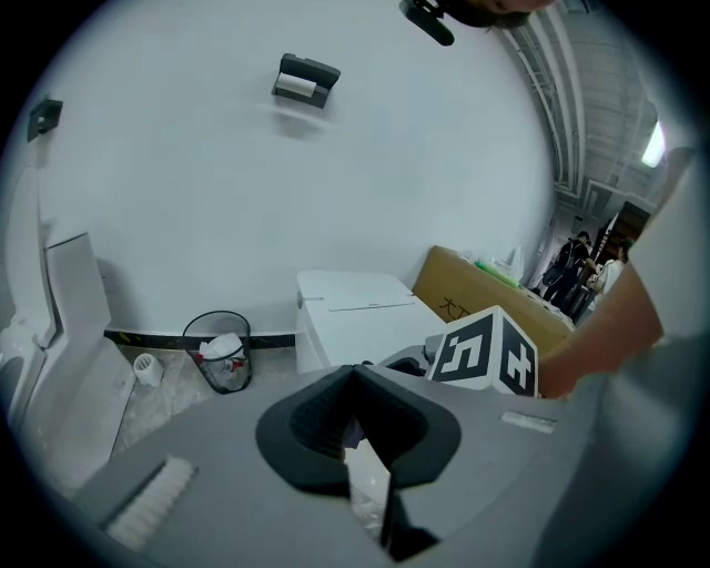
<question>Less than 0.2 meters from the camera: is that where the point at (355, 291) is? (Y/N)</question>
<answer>N</answer>
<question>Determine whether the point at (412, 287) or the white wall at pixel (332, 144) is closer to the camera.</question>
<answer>The white wall at pixel (332, 144) is nearer.</answer>
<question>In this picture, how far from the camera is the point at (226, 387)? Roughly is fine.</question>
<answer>Roughly 48 centimeters.</answer>
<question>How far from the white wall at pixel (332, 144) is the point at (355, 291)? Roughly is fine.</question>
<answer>It comes to 48 centimeters.</answer>
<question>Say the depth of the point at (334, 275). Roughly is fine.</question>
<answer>About 52 centimeters from the camera.</answer>
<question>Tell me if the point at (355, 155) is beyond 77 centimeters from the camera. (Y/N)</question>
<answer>N</answer>
